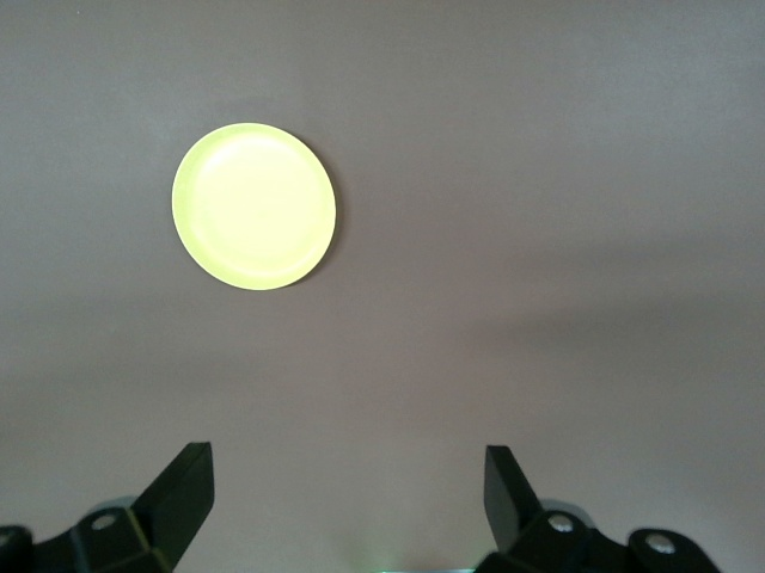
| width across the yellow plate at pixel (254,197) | 19 centimetres |
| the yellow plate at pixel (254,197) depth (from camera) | 53 centimetres |
